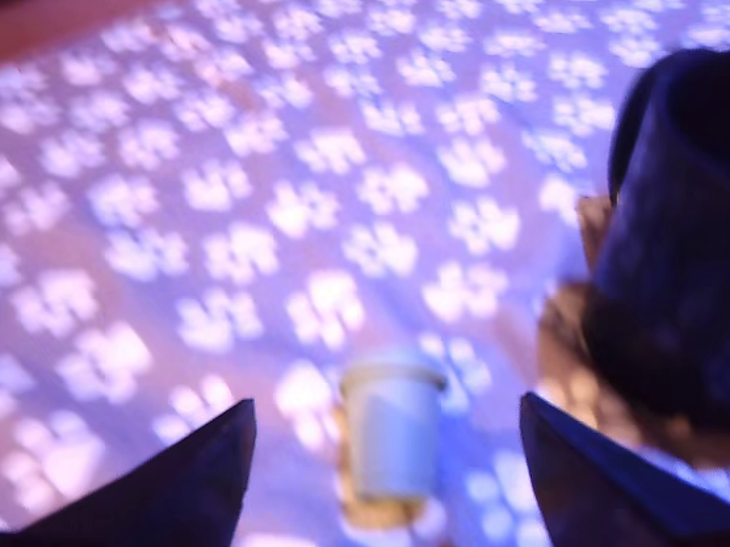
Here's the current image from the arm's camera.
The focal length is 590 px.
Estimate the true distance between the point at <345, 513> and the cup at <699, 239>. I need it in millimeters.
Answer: 127mm
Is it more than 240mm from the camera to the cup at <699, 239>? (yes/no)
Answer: no
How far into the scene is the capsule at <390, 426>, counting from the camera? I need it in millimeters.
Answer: 175mm
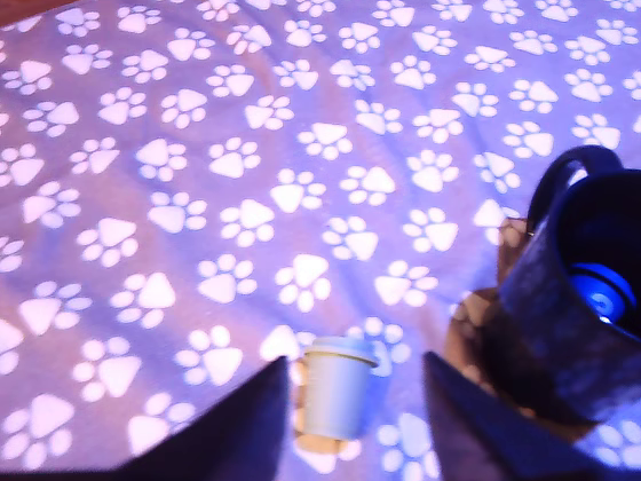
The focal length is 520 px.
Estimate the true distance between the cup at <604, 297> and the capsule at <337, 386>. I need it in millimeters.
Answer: 130mm
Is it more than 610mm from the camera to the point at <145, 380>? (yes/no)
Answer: no
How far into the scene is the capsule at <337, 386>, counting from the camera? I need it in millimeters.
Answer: 230mm
